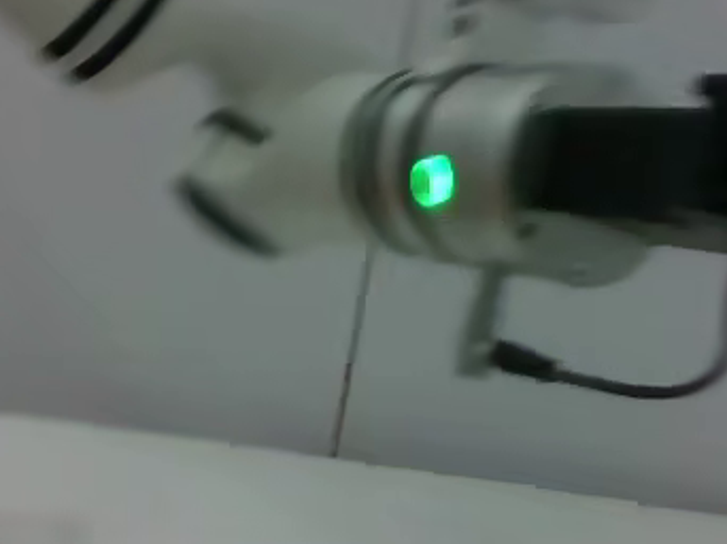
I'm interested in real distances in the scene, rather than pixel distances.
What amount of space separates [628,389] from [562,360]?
4.4 centimetres

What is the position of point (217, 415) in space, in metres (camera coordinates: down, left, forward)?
(0.085, 0.086, 0.757)

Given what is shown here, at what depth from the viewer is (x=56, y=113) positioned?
2.327 feet

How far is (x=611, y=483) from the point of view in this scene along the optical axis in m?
0.787

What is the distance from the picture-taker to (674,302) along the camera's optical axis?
760 millimetres

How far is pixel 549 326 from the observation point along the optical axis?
2.488 ft

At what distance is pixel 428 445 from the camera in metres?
0.773

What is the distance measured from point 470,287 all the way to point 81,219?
0.738 ft

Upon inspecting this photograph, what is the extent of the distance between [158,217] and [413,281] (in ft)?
0.491

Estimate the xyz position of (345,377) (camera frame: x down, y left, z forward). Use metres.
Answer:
(0.062, 0.011, 0.758)

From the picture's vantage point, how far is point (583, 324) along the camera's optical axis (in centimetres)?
75.9

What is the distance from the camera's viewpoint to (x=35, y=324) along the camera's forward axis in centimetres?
73.5

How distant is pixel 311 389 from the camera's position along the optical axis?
0.759 metres

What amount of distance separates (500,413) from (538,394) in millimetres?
26

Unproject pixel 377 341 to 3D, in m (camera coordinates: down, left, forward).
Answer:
(0.041, -0.008, 0.754)

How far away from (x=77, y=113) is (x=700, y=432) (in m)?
0.412

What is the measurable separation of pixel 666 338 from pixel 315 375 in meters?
0.210

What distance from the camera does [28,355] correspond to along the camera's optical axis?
0.739 m
